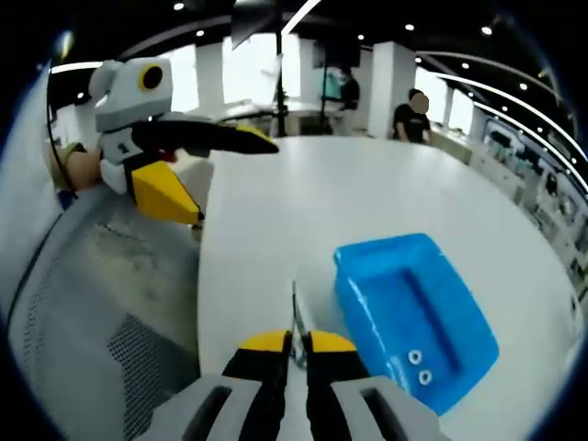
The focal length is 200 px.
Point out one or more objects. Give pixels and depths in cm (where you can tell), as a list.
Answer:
- thin tweezers (296, 313)
- container (403, 294): 18.8 cm

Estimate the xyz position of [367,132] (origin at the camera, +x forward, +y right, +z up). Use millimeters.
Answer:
(3690, 1562, 2278)

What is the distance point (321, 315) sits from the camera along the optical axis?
178 millimetres

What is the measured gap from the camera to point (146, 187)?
7.5 cm

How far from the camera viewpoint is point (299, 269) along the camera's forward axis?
0.22 meters

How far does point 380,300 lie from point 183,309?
220 millimetres

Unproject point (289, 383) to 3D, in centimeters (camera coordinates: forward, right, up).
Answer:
(12.8, -0.6, -12.3)

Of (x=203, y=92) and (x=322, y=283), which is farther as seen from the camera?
(x=203, y=92)

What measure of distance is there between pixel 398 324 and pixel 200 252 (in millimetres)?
252

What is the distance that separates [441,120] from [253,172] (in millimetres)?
5734

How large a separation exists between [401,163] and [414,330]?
54.6 centimetres

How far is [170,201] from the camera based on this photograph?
0.250ft

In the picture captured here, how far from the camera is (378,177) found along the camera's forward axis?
421 millimetres

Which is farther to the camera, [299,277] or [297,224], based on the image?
[297,224]

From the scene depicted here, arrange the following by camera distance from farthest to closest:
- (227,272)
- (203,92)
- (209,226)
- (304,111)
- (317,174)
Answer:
(203,92)
(304,111)
(317,174)
(209,226)
(227,272)

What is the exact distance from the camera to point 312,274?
0.22m

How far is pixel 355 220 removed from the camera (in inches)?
11.45

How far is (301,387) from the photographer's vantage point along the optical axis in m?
0.12
